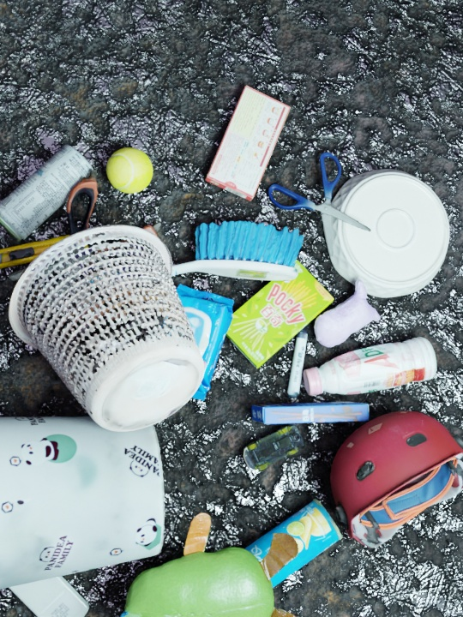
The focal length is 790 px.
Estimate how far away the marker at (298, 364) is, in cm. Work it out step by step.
Opposite edges: (303, 328), (292, 401)
Real size across the line of sight ~ 11.1 cm
Size in the image = sqrt((303 - 292)**2 + (401 - 328)**2) = 74 px
Distance from the camera = focal length * real size / size in the image = 790 * 11.1 / 74 = 118.5 cm
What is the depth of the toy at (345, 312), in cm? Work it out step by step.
Opposite edges: (313, 332), (367, 298)
Real size across the line of sight ~ 9.7 cm
Size in the image = sqrt((367 - 313)**2 + (332 - 298)**2) = 64 px
Distance from the camera = focal length * real size / size in the image = 790 * 9.7 / 64 = 119.7 cm
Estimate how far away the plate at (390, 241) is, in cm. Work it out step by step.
Opposite edges: (323, 230), (450, 230)
Real size across the line of sight ~ 19.6 cm
Size in the image = 450 - 323 = 127 px
Distance from the camera = focal length * real size / size in the image = 790 * 19.6 / 127 = 121.9 cm
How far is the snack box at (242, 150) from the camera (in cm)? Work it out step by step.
Opposite edges: (268, 95), (227, 190)
Real size across the line of sight ~ 15.7 cm
Size in the image = sqrt((268 - 227)**2 + (190 - 95)**2) = 103 px
Distance from the camera = focal length * real size / size in the image = 790 * 15.7 / 103 = 120.4 cm
